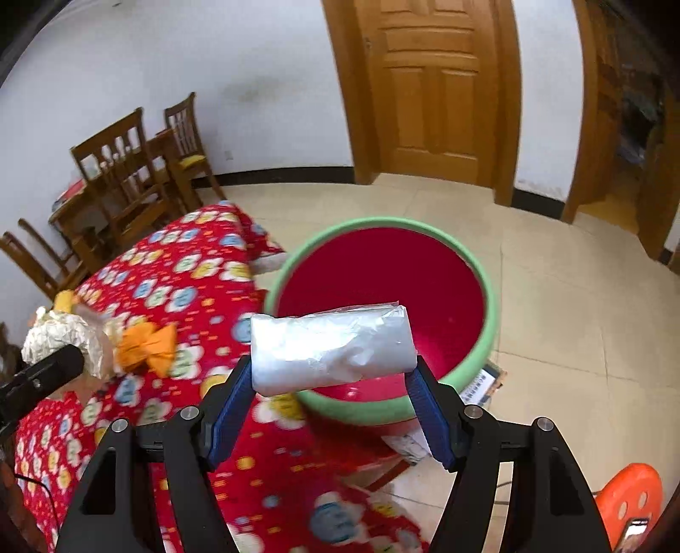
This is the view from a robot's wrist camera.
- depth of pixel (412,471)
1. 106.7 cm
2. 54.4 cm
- 2
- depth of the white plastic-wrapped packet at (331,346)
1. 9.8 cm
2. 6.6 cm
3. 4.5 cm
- 1
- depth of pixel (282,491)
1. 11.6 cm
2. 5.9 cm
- 1
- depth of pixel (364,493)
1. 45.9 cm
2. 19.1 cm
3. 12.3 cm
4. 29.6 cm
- 2
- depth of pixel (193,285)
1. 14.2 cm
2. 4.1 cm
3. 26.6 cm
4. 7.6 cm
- 3
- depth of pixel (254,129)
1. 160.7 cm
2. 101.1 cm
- 1
